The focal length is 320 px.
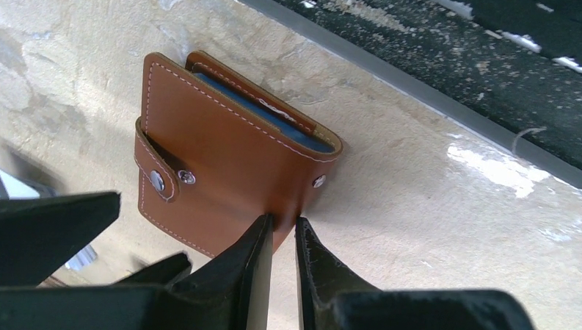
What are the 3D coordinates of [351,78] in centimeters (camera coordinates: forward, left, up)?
(10.8, -2.1, 3.0)

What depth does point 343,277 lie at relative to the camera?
0.077 metres

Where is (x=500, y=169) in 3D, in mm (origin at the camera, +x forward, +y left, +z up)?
(104, -71, -1)

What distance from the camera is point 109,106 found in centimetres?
16.7

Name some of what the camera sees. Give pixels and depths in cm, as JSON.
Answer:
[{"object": "card holder", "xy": [226, 153], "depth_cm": 12.8}]

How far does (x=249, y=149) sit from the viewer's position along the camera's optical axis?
122 mm

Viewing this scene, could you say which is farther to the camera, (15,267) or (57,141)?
(57,141)

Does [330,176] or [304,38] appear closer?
[304,38]

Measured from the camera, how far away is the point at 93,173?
0.214 metres

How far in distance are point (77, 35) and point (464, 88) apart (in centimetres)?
16.8

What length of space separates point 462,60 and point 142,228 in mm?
223

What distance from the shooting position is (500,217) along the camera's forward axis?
0.114m

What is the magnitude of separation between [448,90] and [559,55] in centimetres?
3.7

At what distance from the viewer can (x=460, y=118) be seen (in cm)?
10.4

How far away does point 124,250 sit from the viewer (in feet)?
0.876

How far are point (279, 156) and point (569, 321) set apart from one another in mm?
140

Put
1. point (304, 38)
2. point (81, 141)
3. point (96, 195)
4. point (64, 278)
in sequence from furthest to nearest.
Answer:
point (64, 278) → point (81, 141) → point (96, 195) → point (304, 38)

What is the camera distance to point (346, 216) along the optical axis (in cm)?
14.4
